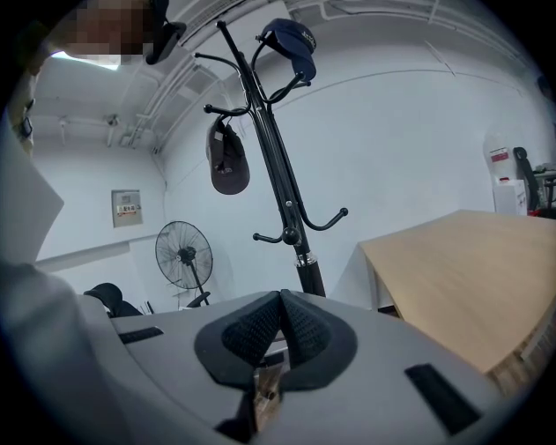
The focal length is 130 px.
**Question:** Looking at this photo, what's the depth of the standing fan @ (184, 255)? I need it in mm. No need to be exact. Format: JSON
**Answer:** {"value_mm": 1385}

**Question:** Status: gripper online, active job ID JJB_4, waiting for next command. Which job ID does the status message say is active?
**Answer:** JJB_4

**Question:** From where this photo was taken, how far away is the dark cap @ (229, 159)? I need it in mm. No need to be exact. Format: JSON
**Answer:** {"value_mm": 452}

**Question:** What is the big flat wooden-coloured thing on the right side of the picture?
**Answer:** A table

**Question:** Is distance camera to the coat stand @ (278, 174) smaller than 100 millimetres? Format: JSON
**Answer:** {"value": false}

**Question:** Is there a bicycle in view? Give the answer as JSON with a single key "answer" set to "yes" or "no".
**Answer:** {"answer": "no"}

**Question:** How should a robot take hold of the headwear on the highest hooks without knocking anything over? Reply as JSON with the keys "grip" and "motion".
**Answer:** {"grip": "pinch the brim gently", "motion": "lift it up off the hook before pulling away, so the stand doesn't tip"}

